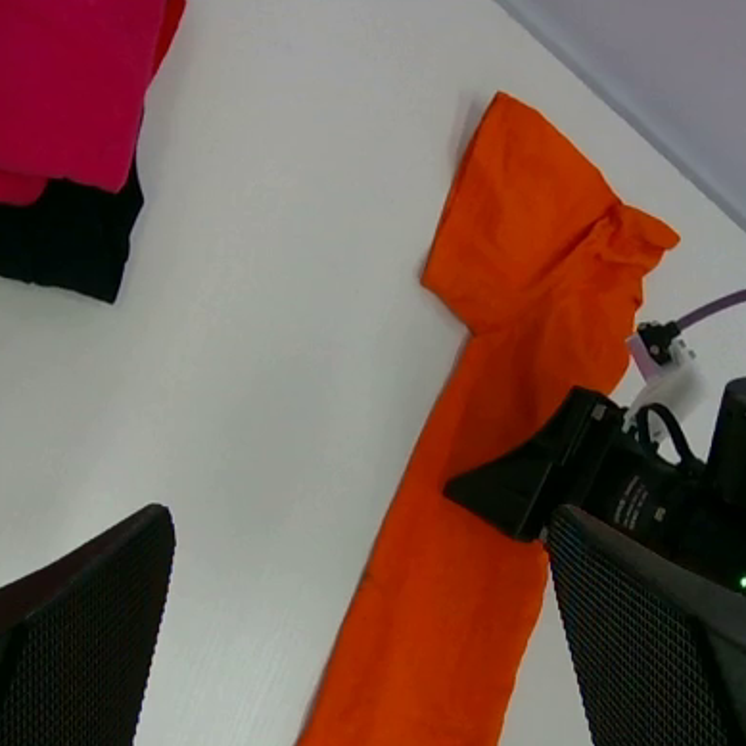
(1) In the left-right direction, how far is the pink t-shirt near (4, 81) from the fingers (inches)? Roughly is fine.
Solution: left 6
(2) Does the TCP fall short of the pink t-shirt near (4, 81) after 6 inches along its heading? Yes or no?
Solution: yes
